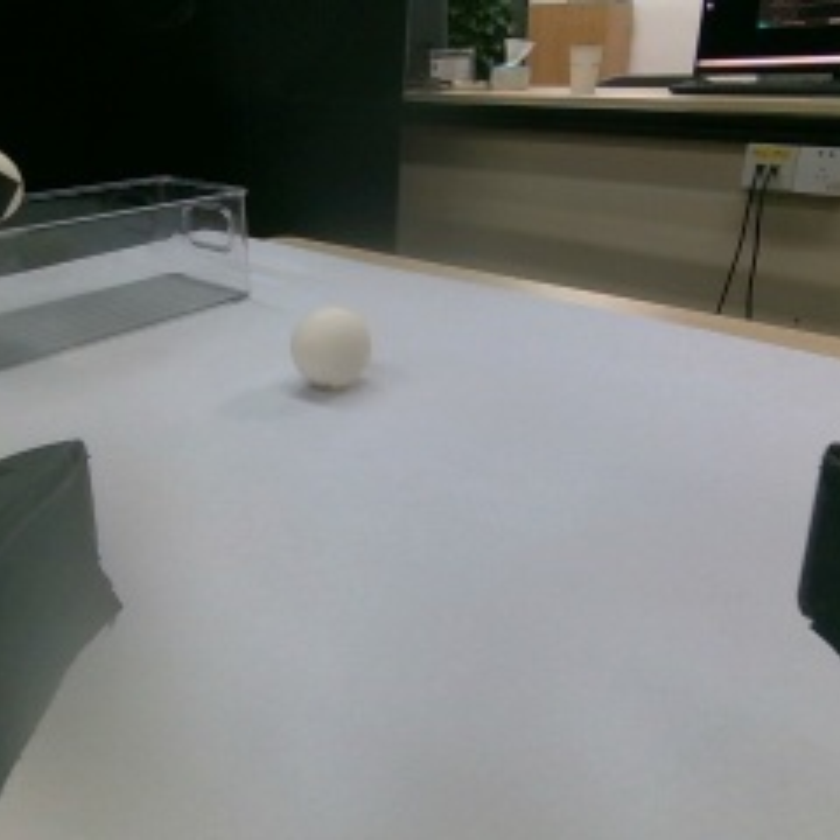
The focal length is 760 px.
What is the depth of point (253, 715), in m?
0.19
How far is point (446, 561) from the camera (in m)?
0.25
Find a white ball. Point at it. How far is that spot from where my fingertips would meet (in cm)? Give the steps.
Where the fingertips would meet: pixel (436, 463), depth ~ 11.2 cm
White ball: pixel (330, 341), depth ~ 35.9 cm
Forward = object depth - fingertip depth = 35.9 - 11.2 = 24.7 cm
Right of the fingertips ~ -3.0 cm
Down from the fingertips ~ -4.3 cm
Distance = sqrt(forward**2 + right**2 + down**2) = sqrt(24.7**2 + (-3.0)**2 + (-4.3)**2) = 25.3 cm
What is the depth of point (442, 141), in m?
1.81
